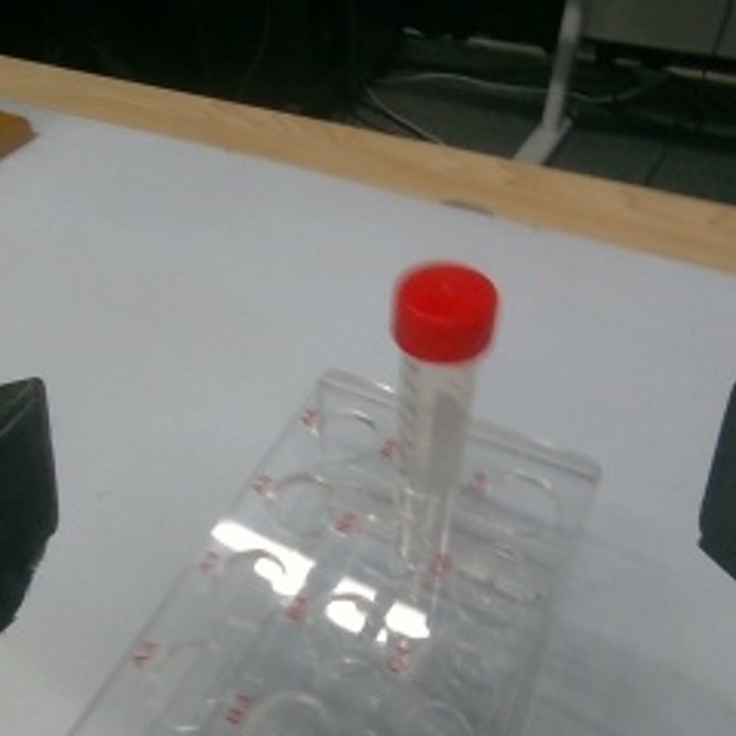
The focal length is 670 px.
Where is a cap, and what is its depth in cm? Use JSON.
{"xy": [446, 299], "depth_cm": 13.1}
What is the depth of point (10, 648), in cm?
21.5
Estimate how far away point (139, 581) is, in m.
0.230
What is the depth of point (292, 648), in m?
0.142
